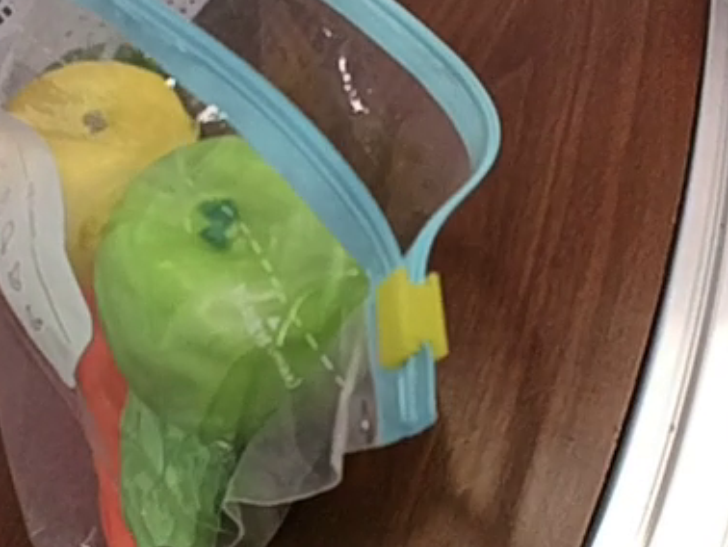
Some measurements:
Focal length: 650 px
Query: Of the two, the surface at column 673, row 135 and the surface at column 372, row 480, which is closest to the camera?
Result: the surface at column 372, row 480
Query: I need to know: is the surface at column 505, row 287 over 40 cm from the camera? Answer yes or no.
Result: no
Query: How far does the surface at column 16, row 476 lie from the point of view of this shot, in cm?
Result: 22.5 cm
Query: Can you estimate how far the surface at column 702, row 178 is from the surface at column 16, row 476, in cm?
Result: 30.5 cm
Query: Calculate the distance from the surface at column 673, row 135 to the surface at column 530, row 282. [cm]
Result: 9.9 cm
